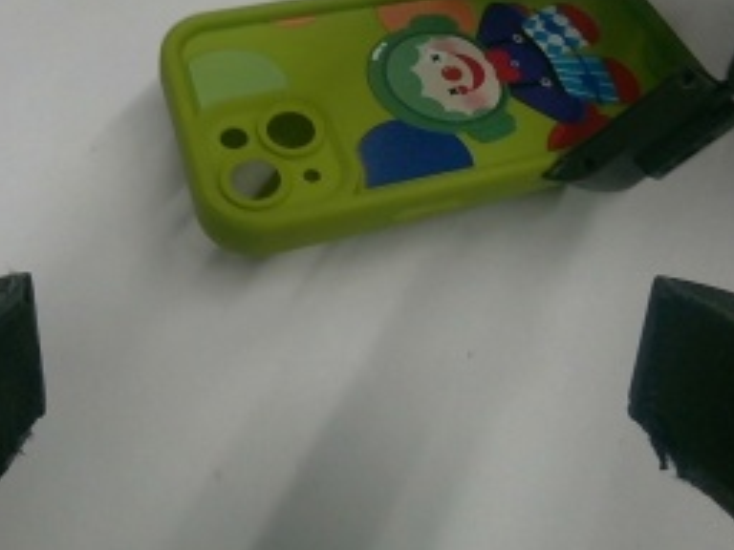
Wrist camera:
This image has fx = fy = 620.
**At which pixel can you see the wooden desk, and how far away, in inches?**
not found

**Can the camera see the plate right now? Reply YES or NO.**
NO

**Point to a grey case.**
not in view

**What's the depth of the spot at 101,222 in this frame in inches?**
6.7

